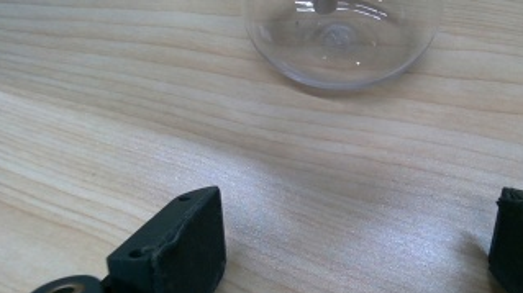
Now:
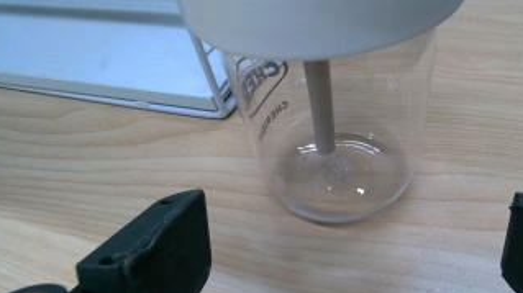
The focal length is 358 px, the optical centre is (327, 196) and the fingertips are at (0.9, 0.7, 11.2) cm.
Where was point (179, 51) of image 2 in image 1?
out of view
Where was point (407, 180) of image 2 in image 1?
[417, 53]
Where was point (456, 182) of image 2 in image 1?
[476, 60]
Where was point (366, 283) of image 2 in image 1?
[367, 161]
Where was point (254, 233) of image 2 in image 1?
[233, 100]
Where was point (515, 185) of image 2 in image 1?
out of view
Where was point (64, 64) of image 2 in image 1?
out of view
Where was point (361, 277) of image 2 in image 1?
[361, 154]
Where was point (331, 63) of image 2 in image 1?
out of view
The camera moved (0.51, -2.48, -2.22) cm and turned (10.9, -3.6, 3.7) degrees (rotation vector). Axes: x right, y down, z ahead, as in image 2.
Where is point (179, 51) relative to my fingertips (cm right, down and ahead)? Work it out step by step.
Match in image 1: out of view, so can't triangulate
Depth ≈ 23.7 cm
Right of the camera = (x - centre x) × depth / focal length = (179 - 327) × 23.7 / 358 = -9.8 cm
Down from the camera = (y - centre y) × depth / focal length = (51 - 196) × 23.7 / 358 = -9.6 cm
Offset = (right, down, depth) - fingertips = (-9.8, -9.6, 23.7) - (0.9, 0.7, 11.2) = (-10.7, -10.3, 12.5) cm
Would the fingertips close on that exact spot? no
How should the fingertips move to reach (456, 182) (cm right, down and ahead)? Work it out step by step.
Match in image 1: (476, 60)
Lens distortion: small
With the camera's turn undone = (476, 60) rotated by (-10.9, 3.6, -3.7) degrees = (487, 121)
Parallax in y = 121 - 182 = -61 px
Pixels from centre = 121 - 196 = -75 px
Depth = (focal length × move down - pixels from centre × move ahead) / parallax = (358 × (-2.48) - (-75) × (-2.22)) / (-61) = (-887.84 - 166.5) / (-61) = -1054.34 / (-61) = 17.3 cm
Right of the camera = (x - centre x) × depth / focal length = (456 - 327) × 17.3 / 358 = 6.2 cm
Down from the camera = (y - centre y) × depth / focal length = (182 - 196) × 17.3 / 358 = -0.7 cm
Offset = (right, down, depth) - fingertips = (6.2, -0.7, 17.3) - (0.9, 0.7, 11.2) = (5.3, -1.4, 6.1) cm
Would the fingertips close on that exact spot? no
